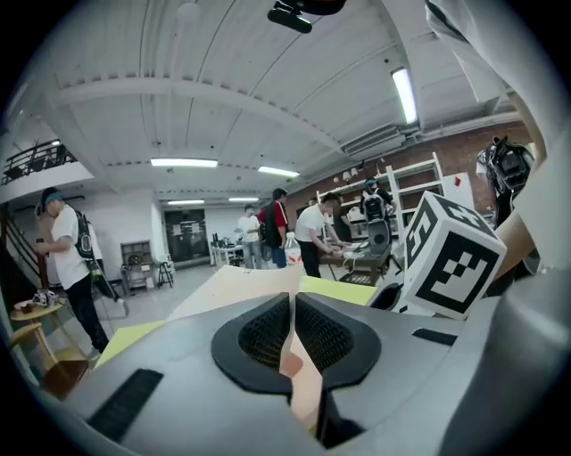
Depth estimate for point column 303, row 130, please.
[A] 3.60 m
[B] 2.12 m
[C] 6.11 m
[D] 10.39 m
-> [B]
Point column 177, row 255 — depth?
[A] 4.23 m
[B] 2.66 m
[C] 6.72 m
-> [A]
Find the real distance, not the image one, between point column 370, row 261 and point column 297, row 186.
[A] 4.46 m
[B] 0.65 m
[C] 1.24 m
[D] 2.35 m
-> [A]
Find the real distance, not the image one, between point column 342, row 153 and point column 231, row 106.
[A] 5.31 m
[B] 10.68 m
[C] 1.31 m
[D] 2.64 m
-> [D]
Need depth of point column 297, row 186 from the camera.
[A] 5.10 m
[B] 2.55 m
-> [A]
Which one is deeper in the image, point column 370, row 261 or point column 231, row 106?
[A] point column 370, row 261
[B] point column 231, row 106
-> [B]
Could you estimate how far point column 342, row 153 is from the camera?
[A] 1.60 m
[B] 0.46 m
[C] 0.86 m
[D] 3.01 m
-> [D]
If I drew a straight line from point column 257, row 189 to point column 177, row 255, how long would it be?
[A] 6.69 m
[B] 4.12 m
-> [B]
